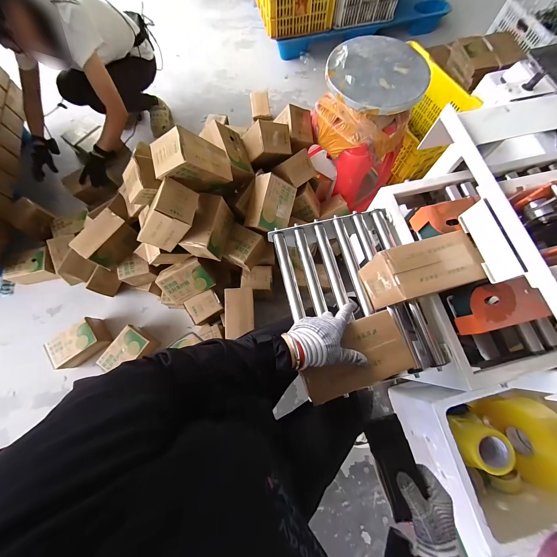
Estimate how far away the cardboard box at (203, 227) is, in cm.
79.6
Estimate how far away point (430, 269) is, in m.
0.46
